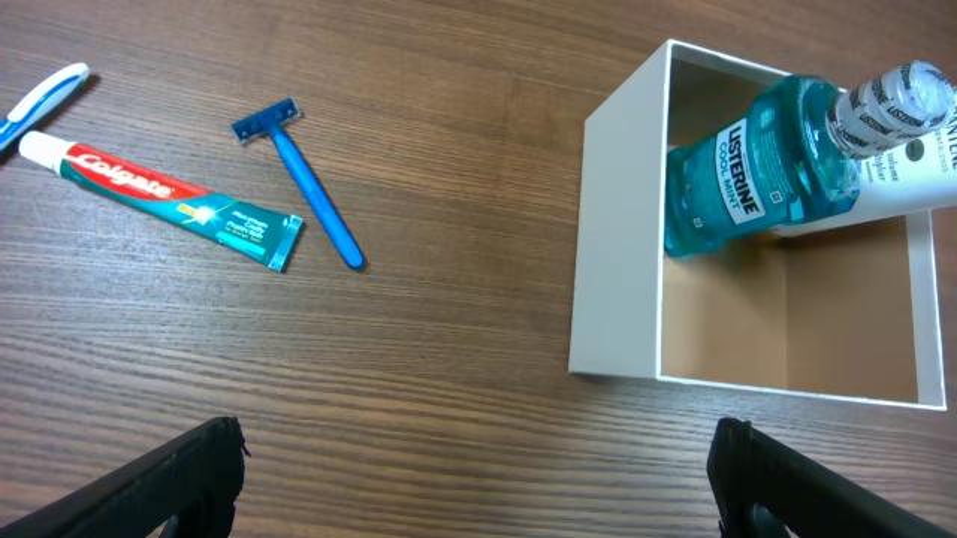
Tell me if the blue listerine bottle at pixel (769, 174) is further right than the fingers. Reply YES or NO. YES.
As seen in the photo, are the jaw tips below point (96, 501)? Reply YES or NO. NO.
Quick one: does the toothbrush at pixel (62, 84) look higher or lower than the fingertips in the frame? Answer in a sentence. The toothbrush at pixel (62, 84) is higher in the frame.
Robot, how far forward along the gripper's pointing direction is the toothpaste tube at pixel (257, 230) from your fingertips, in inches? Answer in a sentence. Counting only the direction the gripper points, the toothpaste tube at pixel (257, 230) is ahead of the jaw tips by 7.6 inches.
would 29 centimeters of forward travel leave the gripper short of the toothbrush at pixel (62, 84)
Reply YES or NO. NO.
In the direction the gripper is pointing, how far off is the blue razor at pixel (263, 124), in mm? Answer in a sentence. The fingertips would draw even with the blue razor at pixel (263, 124) after a forward move of 232 millimeters.
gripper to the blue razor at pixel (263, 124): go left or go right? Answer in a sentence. Relative to my fingers, the blue razor at pixel (263, 124) is on my left.
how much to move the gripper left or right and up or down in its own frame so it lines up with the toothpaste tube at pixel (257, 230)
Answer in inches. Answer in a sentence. The sideways and vertical offset from the gripper's axis to the toothpaste tube at pixel (257, 230) is 5.1 inches left and 1.2 inches down.
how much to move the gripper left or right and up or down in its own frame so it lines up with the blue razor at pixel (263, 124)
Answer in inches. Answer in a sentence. The alignment correction needed for the blue razor at pixel (263, 124) in the end effector's frame is 5.2 inches left and 0.9 inches up.
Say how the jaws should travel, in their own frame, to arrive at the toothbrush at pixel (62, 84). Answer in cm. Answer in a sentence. The hand-frame displacement from the fingertips to the toothbrush at pixel (62, 84) is 23.7 centimeters left, 4.7 centimeters up and 22.0 centimeters forward.
